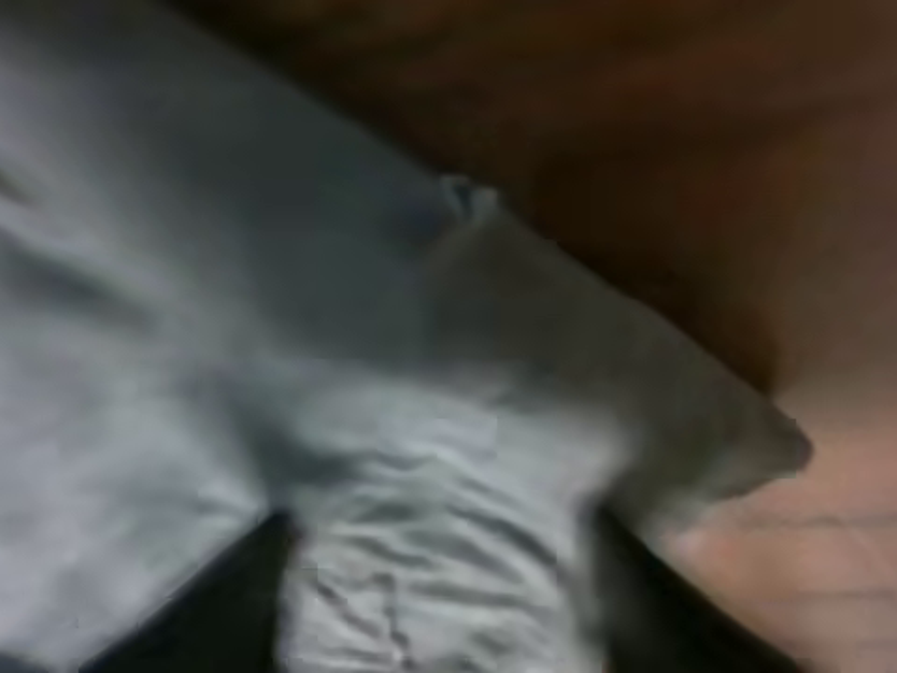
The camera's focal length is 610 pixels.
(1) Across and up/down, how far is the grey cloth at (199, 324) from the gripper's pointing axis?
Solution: 3.6 centimeters to the left; 3.3 centimeters up
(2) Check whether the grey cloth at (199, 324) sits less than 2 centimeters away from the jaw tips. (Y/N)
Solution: N
